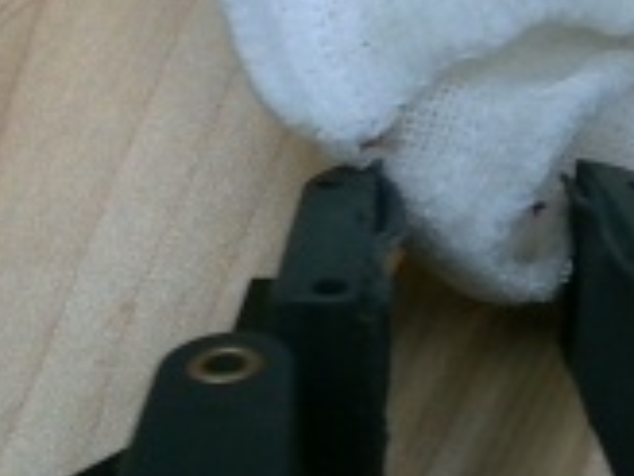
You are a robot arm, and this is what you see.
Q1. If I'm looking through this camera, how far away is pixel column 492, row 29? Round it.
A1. Pixel column 492, row 29 sits about 4 inches away.

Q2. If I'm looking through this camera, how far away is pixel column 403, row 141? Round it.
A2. Pixel column 403, row 141 sits about 4 inches away.

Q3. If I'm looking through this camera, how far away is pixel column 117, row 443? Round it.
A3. Pixel column 117, row 443 sits about 4 inches away.

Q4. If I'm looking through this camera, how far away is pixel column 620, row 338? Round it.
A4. Pixel column 620, row 338 sits about 3 inches away.

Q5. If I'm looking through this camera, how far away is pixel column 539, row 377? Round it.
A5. Pixel column 539, row 377 sits about 4 inches away.

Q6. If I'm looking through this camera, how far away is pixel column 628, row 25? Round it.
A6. Pixel column 628, row 25 sits about 4 inches away.

